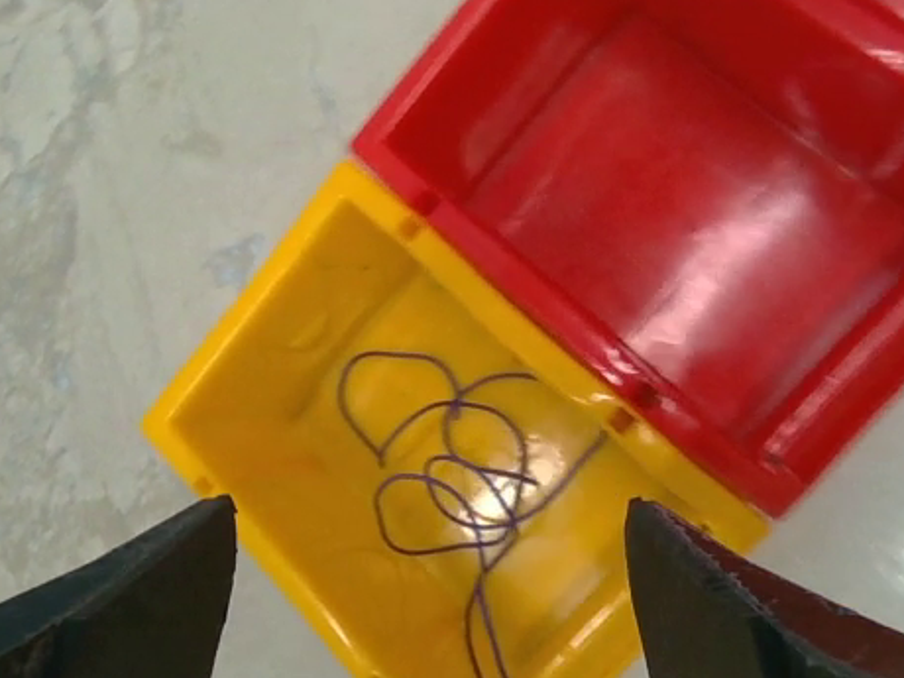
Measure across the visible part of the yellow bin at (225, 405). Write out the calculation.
Real size ≈ 18.1 cm
Edge pixels: (228, 314), (621, 670)
Size in pixels = √((621 - 228)² + (670 - 314)²) = 530 px
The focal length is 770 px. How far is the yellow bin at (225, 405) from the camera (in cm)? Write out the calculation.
Distance = focal length × real size / size in pixels = 770 × 18.1 / 530 = 26.3 cm
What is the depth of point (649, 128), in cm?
29.3
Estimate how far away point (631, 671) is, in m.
0.292
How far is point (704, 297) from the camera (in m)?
0.285
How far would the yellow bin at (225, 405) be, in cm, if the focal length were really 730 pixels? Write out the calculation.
Distance = focal length × real size / size in pixels = 730 × 18.1 / 530 = 24.9 cm
